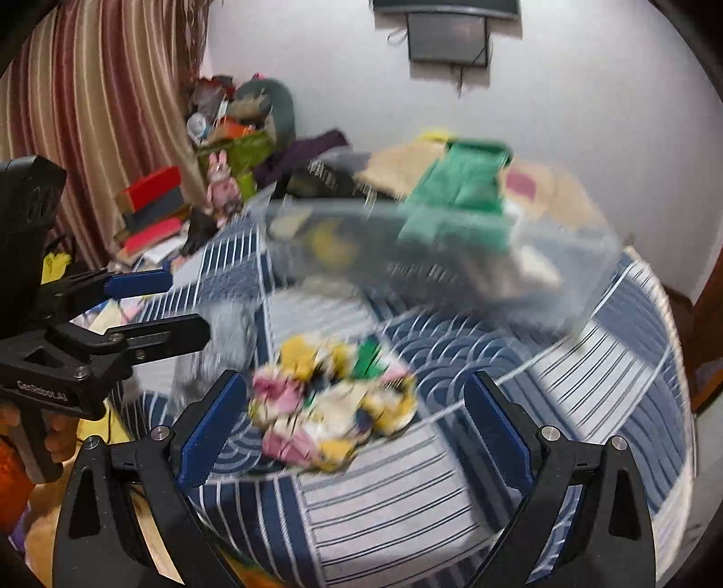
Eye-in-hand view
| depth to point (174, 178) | 90.8 centimetres |
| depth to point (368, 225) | 15.0 centimetres |
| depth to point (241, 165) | 133.4 centimetres |
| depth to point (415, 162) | 67.5 centimetres |
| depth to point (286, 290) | 22.3 centimetres |
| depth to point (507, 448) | 6.9 centimetres |
